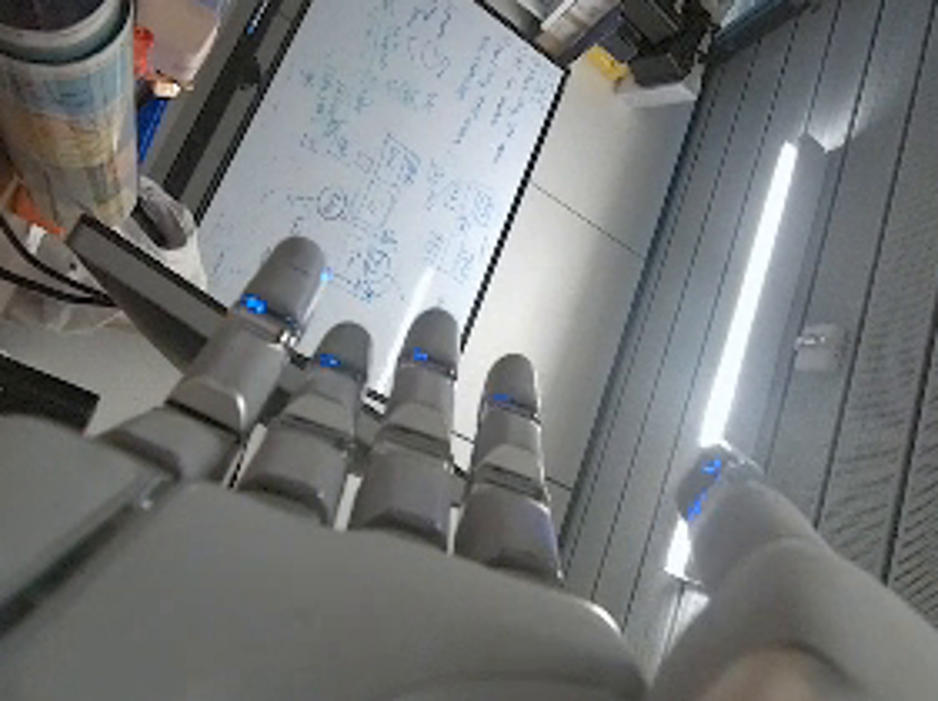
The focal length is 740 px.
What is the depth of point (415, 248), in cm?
208.2
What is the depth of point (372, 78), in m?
2.039
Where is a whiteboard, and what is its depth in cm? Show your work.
Position in the image: (378, 165)
Opposite edges: (264, 100), (506, 221)
Size in the image = √((506 - 264)² + (221 - 100)²) = 271 px
Actual size ≈ 71.7 cm
Distance from the camera = focal length × actual size / size in the image = 740 × 71.7 / 271 = 195.8 cm
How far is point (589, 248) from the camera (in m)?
2.640
